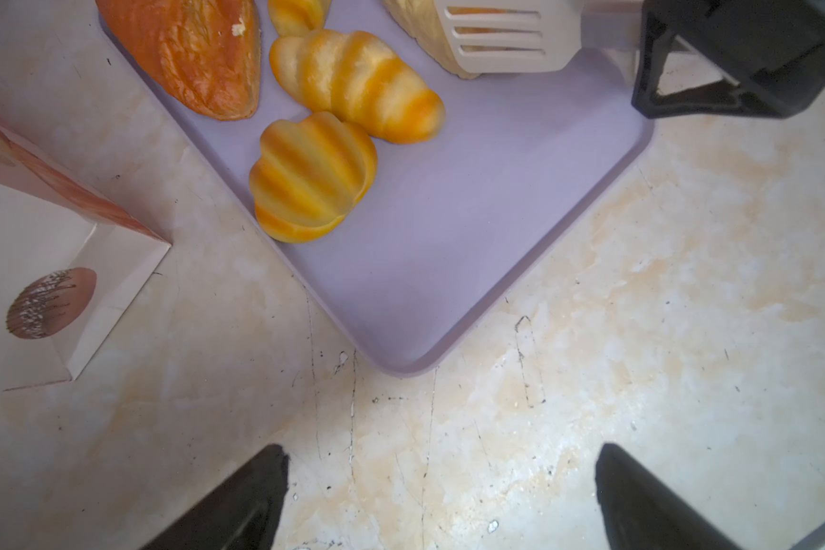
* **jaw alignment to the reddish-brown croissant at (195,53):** Left 0.165 metres / up 0.120 metres.
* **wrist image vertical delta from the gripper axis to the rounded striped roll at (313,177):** Up 0.054 metres.
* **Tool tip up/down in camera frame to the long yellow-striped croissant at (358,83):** Up.
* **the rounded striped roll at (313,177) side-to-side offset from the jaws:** Left 0.075 metres.
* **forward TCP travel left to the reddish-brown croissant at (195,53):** 0.202 metres.
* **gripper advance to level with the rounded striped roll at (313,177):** 0.139 metres.
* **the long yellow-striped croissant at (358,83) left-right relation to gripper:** Left.
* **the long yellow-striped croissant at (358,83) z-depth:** 0.215 metres.
